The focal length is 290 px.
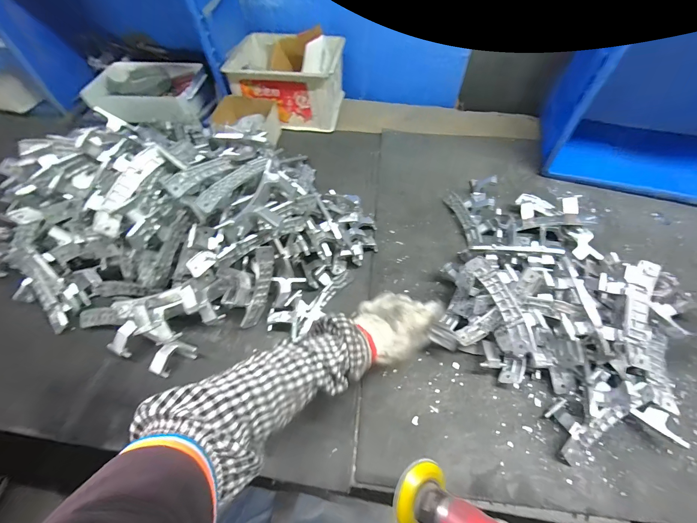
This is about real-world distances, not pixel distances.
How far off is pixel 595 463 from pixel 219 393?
50.6cm

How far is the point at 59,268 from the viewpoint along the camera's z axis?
530mm

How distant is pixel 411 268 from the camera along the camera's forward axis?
60.0 centimetres

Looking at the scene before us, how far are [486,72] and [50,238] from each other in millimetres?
1093

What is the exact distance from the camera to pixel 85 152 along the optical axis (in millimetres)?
453

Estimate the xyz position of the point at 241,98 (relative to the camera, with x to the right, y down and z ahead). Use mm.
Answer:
(-281, -427, 766)

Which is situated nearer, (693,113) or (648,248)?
(648,248)

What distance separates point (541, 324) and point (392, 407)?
25.4cm

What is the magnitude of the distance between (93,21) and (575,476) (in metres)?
1.510

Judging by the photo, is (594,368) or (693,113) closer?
(594,368)

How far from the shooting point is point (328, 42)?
0.731 metres

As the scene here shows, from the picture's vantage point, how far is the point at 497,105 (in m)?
0.878

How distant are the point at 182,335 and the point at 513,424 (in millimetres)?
538

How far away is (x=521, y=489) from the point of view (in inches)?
15.27

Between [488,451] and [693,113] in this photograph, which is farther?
[693,113]

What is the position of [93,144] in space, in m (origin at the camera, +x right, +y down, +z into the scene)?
(-0.405, -0.186, 0.465)

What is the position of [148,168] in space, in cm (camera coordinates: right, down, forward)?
(-31.5, -14.7, 46.2)

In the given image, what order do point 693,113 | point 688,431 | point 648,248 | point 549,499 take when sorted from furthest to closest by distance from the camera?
point 693,113
point 648,248
point 688,431
point 549,499

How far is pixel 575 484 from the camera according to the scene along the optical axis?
15.49 inches

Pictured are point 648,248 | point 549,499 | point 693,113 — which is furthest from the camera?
point 693,113

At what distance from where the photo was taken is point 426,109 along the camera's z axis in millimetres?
811

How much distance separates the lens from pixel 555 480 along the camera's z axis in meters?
0.395

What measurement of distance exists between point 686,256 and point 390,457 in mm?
703
